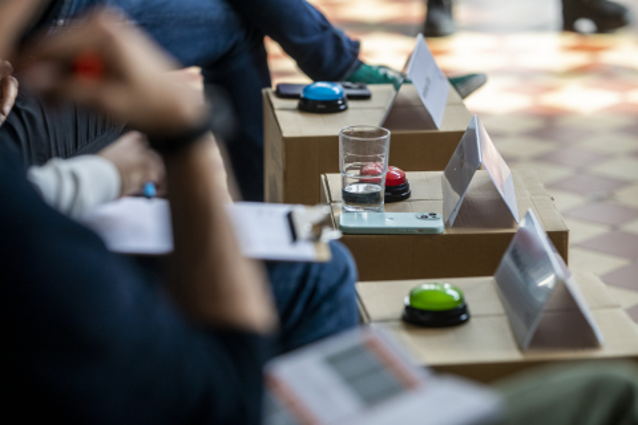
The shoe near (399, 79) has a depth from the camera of 7.9ft.
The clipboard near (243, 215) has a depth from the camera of 4.9ft.
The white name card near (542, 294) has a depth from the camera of 4.8ft.
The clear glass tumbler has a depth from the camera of 6.0ft.
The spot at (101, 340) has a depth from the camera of 3.4ft.
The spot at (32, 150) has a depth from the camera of 6.2ft.
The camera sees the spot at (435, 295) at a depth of 5.0ft.
